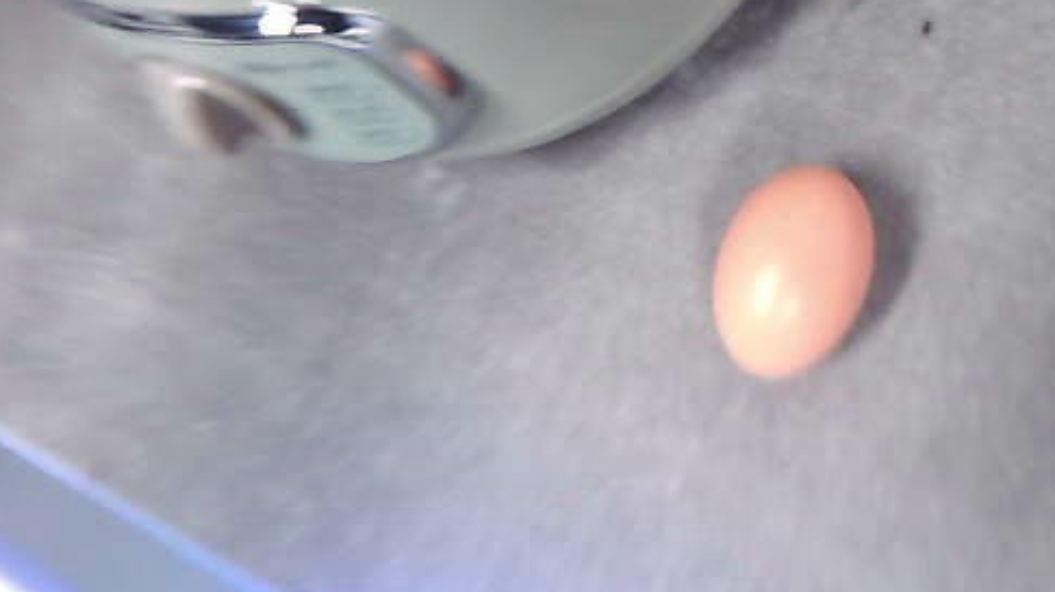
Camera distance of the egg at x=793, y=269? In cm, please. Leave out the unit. 26
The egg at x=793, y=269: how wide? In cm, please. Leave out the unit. 4
